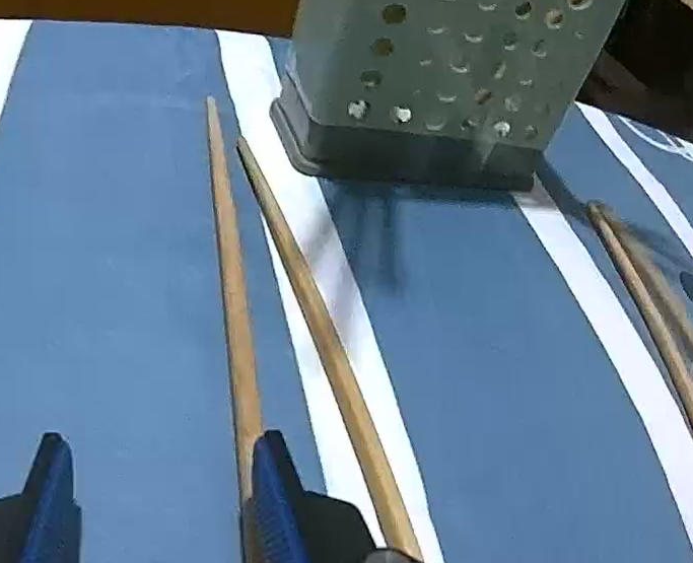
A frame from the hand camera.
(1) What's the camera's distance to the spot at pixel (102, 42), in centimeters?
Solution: 29.0 centimeters
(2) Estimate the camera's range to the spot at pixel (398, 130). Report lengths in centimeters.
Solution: 25.3 centimeters
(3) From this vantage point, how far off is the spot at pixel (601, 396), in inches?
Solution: 8.5 inches
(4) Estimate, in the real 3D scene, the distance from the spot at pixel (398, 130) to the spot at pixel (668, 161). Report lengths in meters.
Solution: 0.293 meters
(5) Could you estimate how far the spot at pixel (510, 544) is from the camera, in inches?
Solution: 6.3 inches
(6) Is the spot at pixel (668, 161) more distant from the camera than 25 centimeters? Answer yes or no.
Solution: yes
